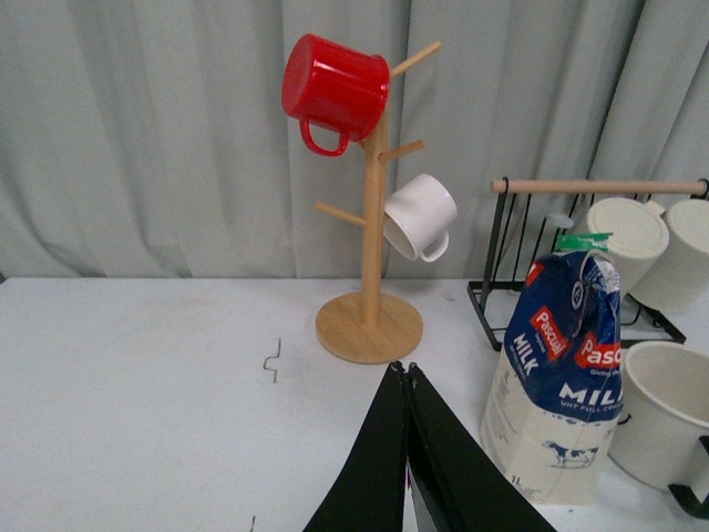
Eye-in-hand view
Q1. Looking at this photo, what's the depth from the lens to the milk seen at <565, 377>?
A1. 26.8 cm

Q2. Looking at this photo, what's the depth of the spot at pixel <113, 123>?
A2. 47.6 cm

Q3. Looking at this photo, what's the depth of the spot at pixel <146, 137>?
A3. 49.0 cm

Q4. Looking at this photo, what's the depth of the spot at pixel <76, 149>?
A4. 48.7 cm

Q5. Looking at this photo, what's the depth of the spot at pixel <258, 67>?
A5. 44.8 cm

